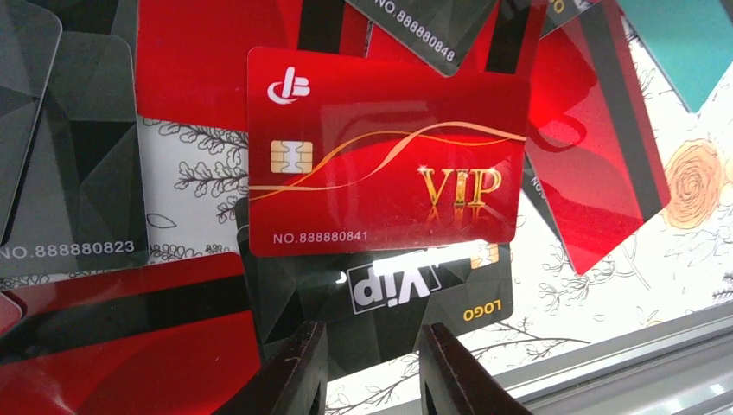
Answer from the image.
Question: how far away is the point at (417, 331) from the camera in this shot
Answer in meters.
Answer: I'd estimate 0.122 meters.

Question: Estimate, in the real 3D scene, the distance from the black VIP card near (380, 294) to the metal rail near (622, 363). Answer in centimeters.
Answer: Estimated: 12.1 centimeters.

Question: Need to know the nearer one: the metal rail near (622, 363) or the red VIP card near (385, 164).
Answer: That's the red VIP card.

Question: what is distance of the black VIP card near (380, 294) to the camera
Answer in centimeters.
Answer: Roughly 11.6 centimeters from the viewpoint.

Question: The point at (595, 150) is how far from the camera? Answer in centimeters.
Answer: Roughly 13.4 centimeters from the viewpoint.

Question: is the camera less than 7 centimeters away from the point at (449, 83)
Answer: no

